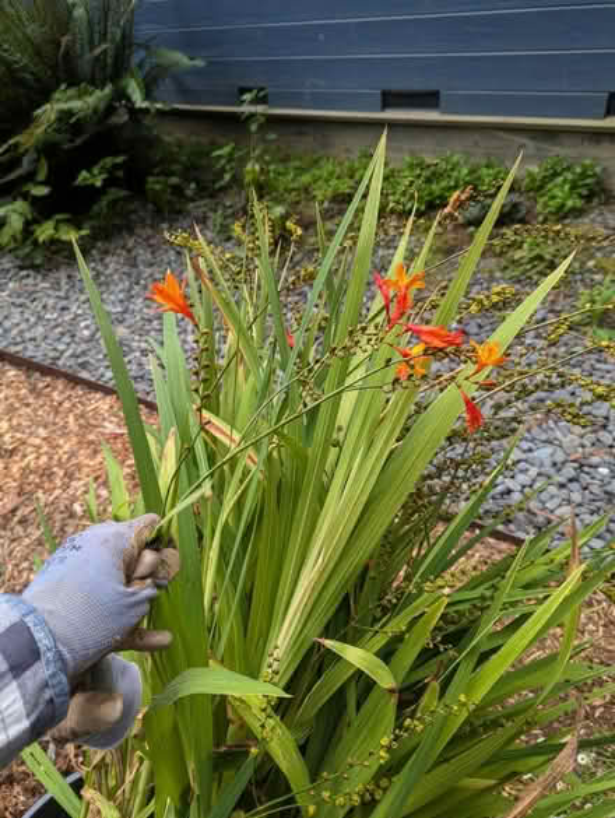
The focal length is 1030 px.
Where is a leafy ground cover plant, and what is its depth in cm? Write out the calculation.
Pixel: (563, 186)
Endpoints: (529, 192), (603, 181)
Apparent size = √((603 − 529)² + (192 − 181)²) = 75 px
True size ≈ 31.8 cm
Depth = focal length × true size ÷ apparent size = 1030 × 31.8 ÷ 75 = 436.7 cm
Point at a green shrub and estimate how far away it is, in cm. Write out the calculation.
Pixel: (438, 182)
Endpoints: (383, 190), (505, 171)
Apparent size = √((505 − 383)² + (190 − 171)²) = 123 px
True size ≈ 55.0 cm
Depth = focal length × true size ÷ apparent size = 1030 × 55.0 ÷ 123 = 460.6 cm
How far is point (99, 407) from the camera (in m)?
3.737
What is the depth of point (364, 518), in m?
2.000
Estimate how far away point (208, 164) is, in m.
5.789
